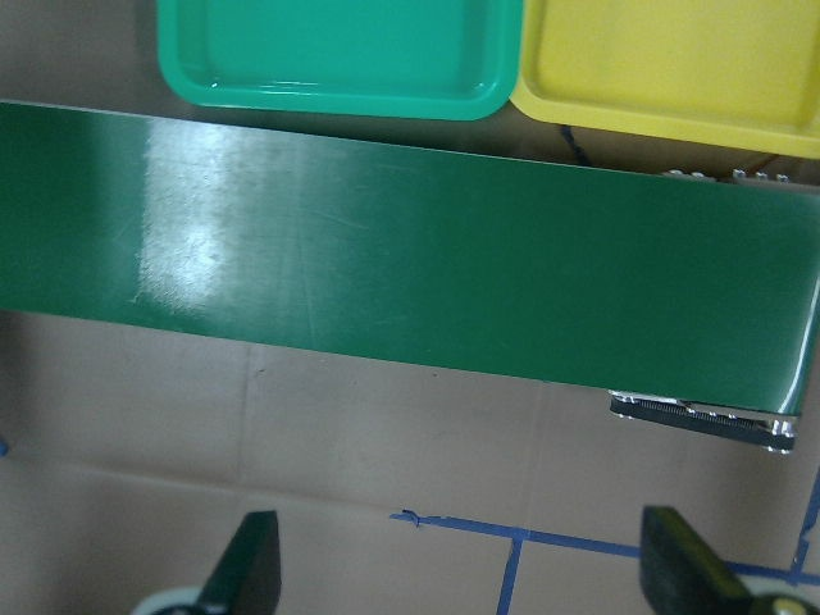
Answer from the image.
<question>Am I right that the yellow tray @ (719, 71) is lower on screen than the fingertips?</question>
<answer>No.</answer>
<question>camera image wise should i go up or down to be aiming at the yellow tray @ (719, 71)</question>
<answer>Needs to go up.</answer>
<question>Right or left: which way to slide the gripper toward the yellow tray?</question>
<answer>Pretty sure it's right.</answer>
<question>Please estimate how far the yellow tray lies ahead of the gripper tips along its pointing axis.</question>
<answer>Still 29.9 cm.</answer>
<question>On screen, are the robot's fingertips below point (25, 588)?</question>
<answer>No.</answer>
